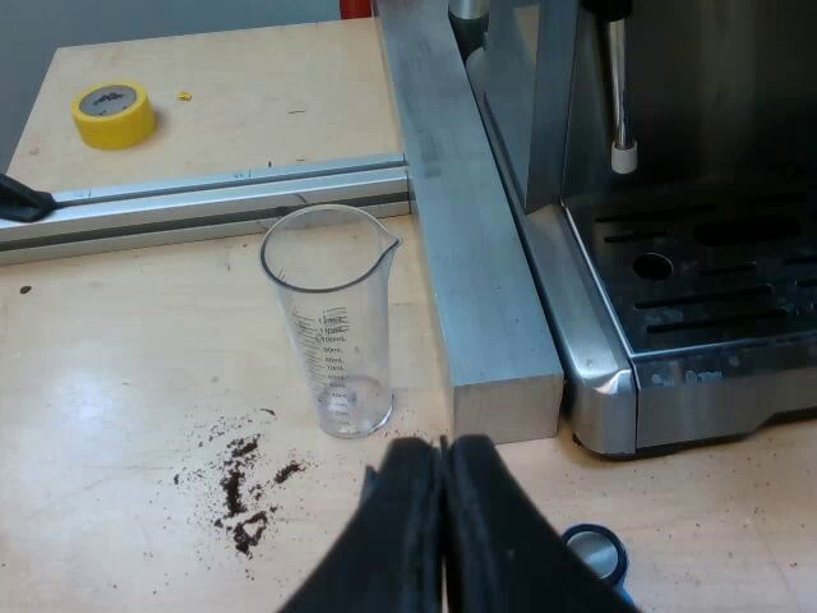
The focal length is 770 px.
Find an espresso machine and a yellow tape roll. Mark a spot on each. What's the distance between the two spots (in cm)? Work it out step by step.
Espresso machine: at (689, 254), depth ≈ 38.6 cm
Yellow tape roll: at (115, 113), depth ≈ 55.5 cm
Offset in the image plane ≈ 36.9 cm
Depth offset = 55.5 - 38.6 = 16.9 cm
Straight-line distance = √(offset in the image plane² + depth offset²) = √(36.9² + 16.9²) = 40.6 cm
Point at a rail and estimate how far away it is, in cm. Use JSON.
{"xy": [204, 206], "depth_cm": 48.3}
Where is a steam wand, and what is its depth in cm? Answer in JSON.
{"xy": [621, 90], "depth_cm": 36.5}
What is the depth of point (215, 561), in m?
0.35
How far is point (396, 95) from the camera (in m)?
0.51
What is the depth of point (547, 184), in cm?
41.1
